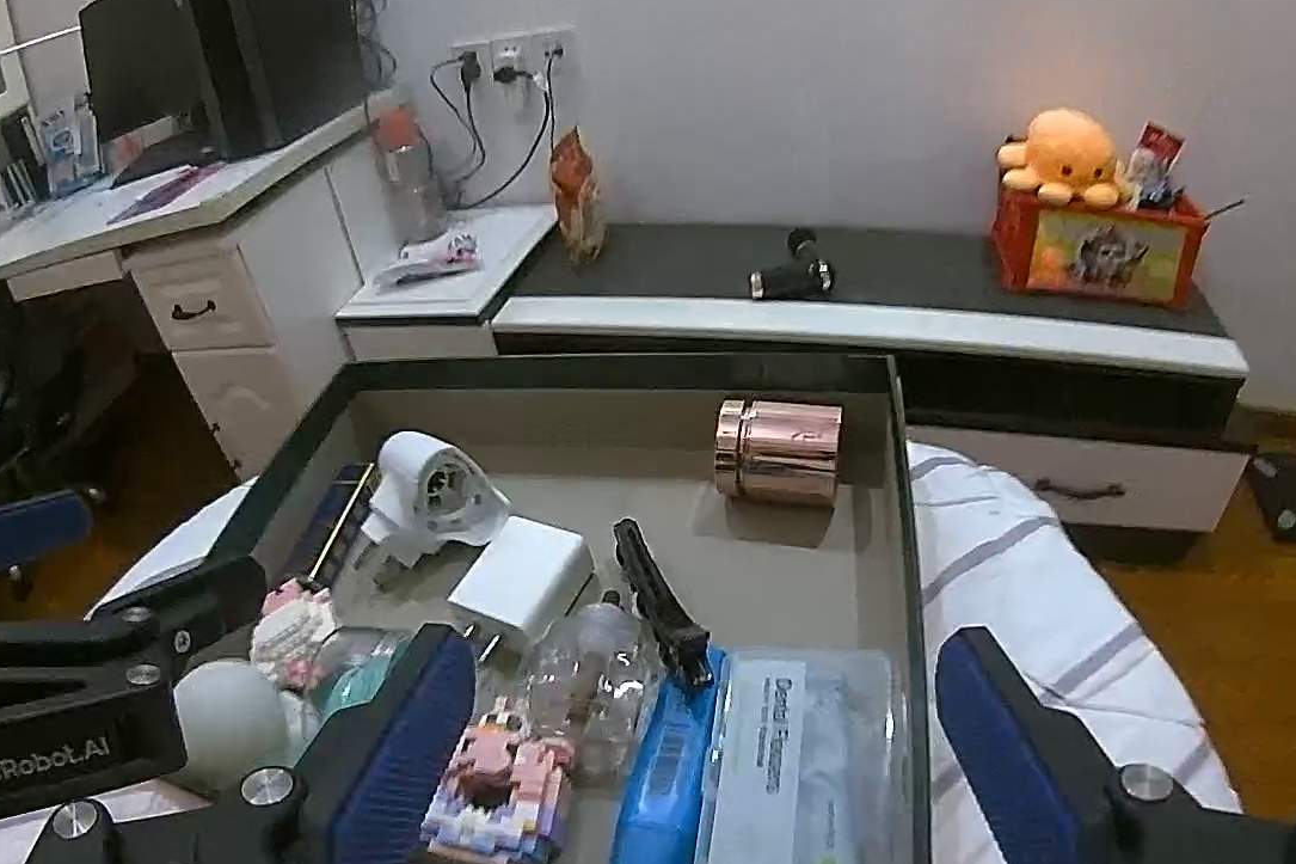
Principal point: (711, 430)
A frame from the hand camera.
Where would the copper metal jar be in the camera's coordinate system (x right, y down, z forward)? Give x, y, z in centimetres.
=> (3.2, 0.1, 30.3)
